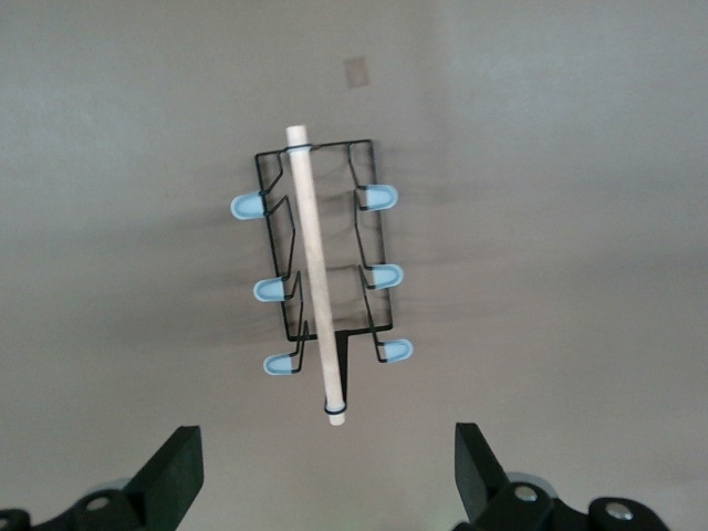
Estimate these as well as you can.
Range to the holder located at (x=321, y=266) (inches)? I'd say 13.2 inches.
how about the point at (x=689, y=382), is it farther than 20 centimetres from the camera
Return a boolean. True
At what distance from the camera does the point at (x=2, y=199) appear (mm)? Roughly 479 millimetres.
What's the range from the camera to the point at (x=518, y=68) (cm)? Its depth is about 45.4 centimetres.
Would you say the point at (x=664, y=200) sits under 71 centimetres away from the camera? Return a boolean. True
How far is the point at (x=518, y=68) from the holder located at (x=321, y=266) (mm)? 314 millimetres
